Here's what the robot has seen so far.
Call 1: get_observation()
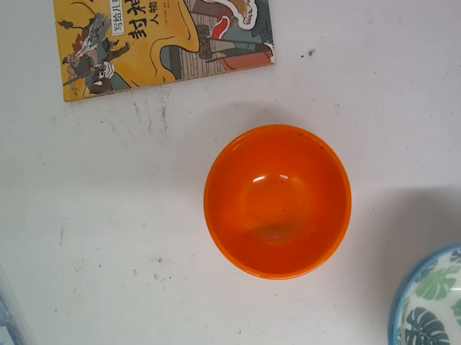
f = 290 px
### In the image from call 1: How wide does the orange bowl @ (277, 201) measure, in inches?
Approximately 4.3 in.

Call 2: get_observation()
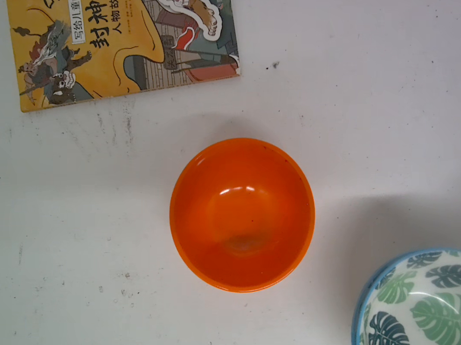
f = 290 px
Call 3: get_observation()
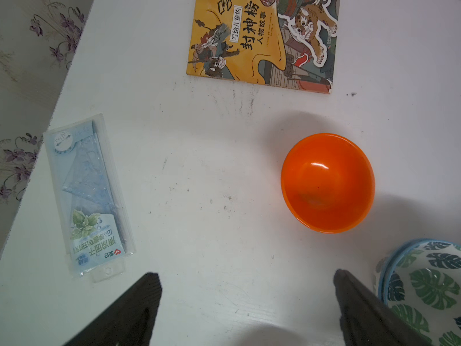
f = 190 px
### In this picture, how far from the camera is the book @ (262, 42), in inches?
Approximately 12.2 in.

